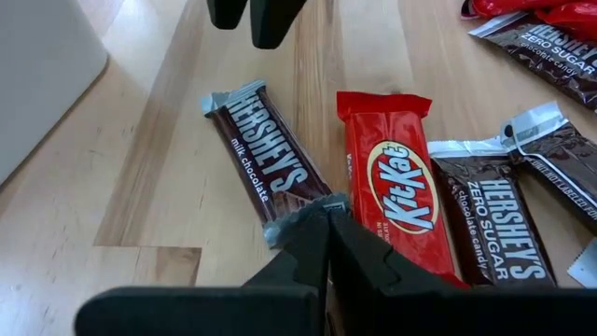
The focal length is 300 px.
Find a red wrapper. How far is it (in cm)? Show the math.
Position in the image: (395, 200)
Edge pixels: (351, 190), (431, 179)
Span in pixels = √((431 - 351)² + (190 - 179)²) = 81 px
Actual span ≈ 2.8 cm
Distance = focal length · actual span / span in pixels = 300 · 2.8 / 81 = 10.4 cm
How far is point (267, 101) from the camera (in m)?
0.132
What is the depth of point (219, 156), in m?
0.124
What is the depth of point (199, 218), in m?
0.112
